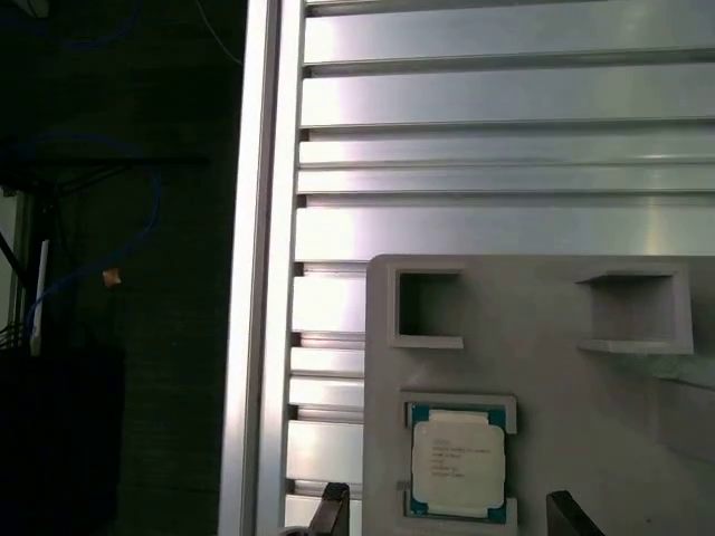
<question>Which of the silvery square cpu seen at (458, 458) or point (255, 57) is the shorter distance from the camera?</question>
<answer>The silvery square cpu seen at (458, 458)</answer>
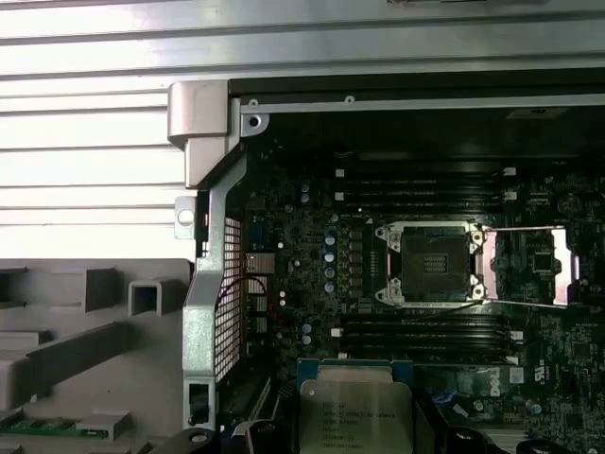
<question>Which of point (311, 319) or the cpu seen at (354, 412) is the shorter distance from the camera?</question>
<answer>The cpu seen at (354, 412)</answer>
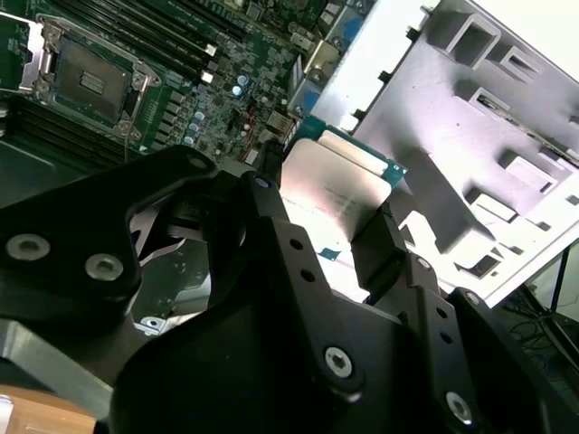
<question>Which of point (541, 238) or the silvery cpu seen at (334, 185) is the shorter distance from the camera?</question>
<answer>The silvery cpu seen at (334, 185)</answer>
